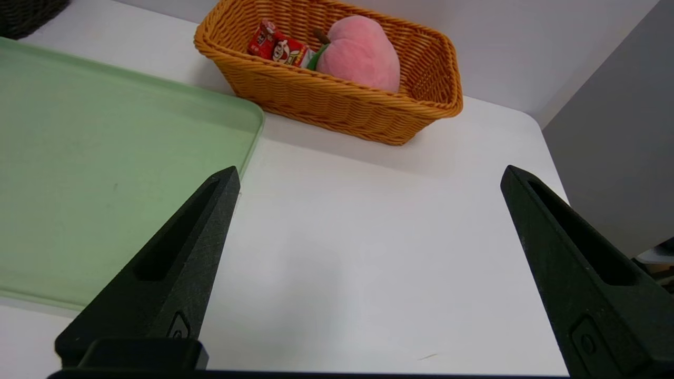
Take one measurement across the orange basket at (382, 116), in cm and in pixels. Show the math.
Real size ≈ 28.9 cm
Edge pixels: (198, 27), (462, 101)
Size in pixels = √((462 − 198)² + (101 − 27)²) = 274 px
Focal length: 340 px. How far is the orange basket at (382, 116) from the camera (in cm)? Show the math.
Depth = focal length × real size / size in pixels = 340 × 28.9 / 274 = 35.9 cm
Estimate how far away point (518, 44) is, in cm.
48.6
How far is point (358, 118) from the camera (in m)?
0.391
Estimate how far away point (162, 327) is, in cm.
6.4
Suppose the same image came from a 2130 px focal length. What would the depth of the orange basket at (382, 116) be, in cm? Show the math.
Depth = focal length × real size / size in pixels = 2130 × 28.9 / 274 = 224.7 cm
